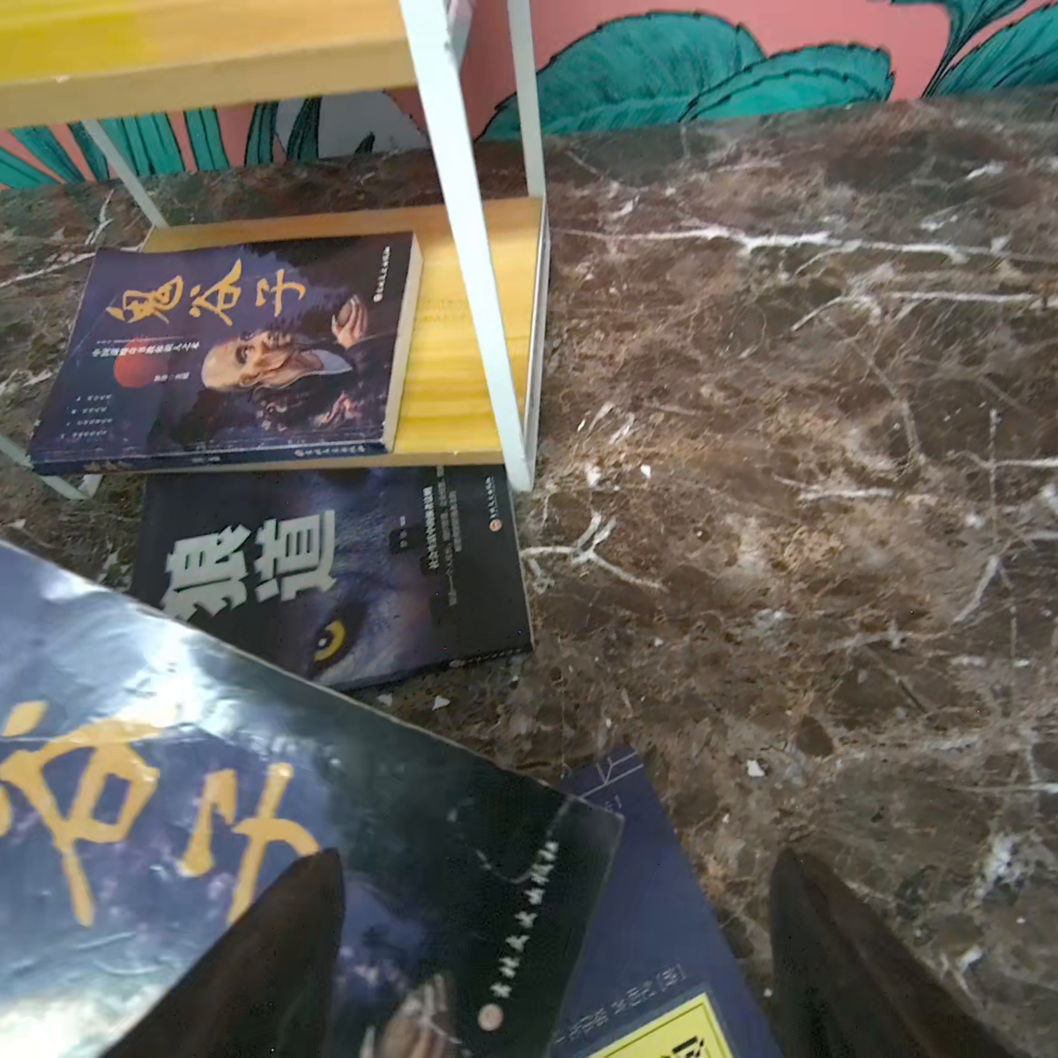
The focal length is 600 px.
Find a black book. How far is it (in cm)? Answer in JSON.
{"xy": [336, 569], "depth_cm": 31.6}
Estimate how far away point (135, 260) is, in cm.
38.5
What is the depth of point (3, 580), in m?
0.133
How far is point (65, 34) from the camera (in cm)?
18.8
